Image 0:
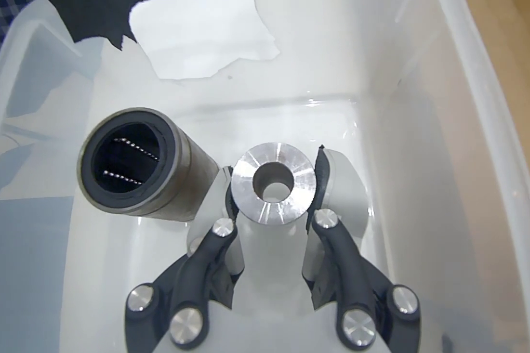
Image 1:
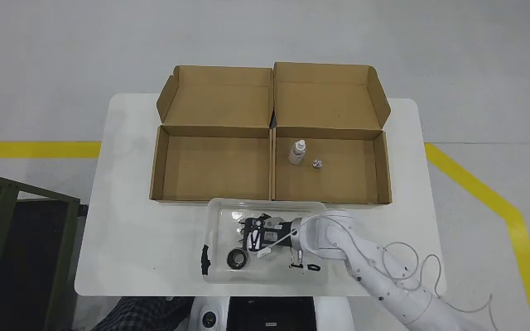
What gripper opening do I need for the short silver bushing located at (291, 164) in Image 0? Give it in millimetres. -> About 39 mm across.
